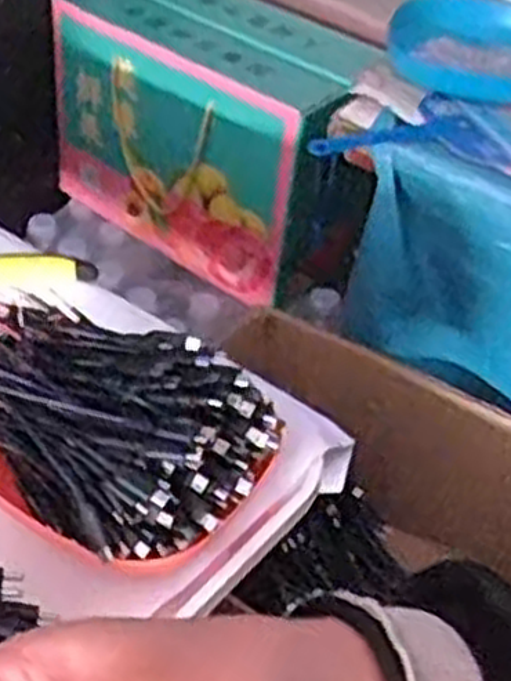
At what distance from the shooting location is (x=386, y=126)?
0.764 m

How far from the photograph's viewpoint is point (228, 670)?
0.809 ft

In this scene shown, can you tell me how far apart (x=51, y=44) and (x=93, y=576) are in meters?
0.786

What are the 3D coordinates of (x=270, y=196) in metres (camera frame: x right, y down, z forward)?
(0.013, -0.136, 0.977)

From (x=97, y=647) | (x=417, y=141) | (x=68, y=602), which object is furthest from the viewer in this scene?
(x=417, y=141)

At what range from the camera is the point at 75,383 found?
1.602ft

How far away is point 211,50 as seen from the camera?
991mm

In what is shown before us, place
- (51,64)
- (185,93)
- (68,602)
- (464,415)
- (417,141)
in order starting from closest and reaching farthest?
(68,602) < (417,141) < (464,415) < (185,93) < (51,64)

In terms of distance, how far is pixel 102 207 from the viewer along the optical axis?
116.4 cm

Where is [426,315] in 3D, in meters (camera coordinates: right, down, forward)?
(0.137, -0.020, 0.842)

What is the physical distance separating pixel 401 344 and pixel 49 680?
661mm

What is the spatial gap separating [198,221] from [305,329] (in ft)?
0.759

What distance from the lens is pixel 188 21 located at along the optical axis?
1.029m

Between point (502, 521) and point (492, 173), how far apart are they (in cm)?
29.9

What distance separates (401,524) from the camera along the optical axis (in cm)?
90.9

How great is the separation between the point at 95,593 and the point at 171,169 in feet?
2.171

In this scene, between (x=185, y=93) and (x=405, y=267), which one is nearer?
(x=405, y=267)

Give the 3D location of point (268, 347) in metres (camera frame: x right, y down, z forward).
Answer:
(0.011, 0.006, 0.895)

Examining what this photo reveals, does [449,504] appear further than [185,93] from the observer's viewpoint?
No

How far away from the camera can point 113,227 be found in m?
1.149

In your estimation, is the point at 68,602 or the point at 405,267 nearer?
the point at 68,602

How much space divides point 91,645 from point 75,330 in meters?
0.292

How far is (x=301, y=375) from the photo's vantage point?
89.7 cm
